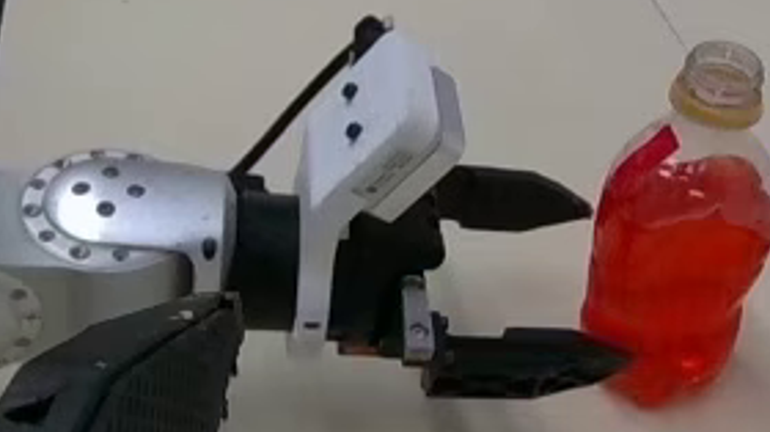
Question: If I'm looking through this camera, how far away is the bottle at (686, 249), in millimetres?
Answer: 385

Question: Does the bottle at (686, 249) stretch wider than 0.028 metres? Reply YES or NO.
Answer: YES

